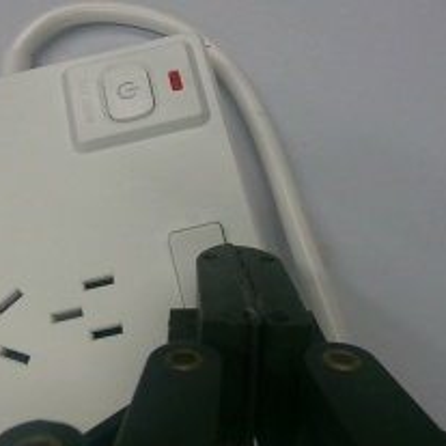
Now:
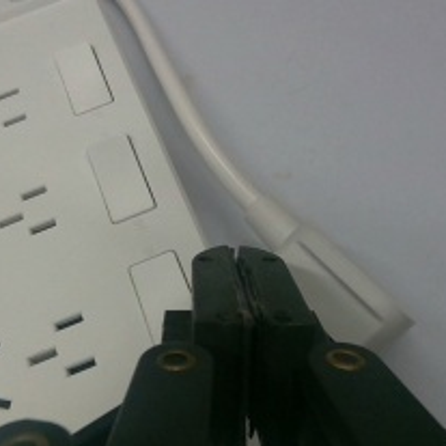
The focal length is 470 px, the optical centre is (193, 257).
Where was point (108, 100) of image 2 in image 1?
hidden
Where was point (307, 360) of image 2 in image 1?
on the gripper
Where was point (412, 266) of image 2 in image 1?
out of view
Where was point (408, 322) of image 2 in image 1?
out of view
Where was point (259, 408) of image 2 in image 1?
on the gripper
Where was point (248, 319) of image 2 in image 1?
on the gripper
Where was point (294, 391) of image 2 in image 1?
on the gripper
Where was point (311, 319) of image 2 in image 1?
on the gripper
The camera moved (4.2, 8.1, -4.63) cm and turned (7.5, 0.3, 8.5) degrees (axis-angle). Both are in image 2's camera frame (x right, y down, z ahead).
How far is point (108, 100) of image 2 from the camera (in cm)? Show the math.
Same point in image 1: hidden, so can't triangulate
Depth by eye ≈ 15.5 cm
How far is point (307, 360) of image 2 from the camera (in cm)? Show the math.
Same point in image 1: it moves with the camera, so can't triangulate
Depth by eye ≈ 7.1 cm
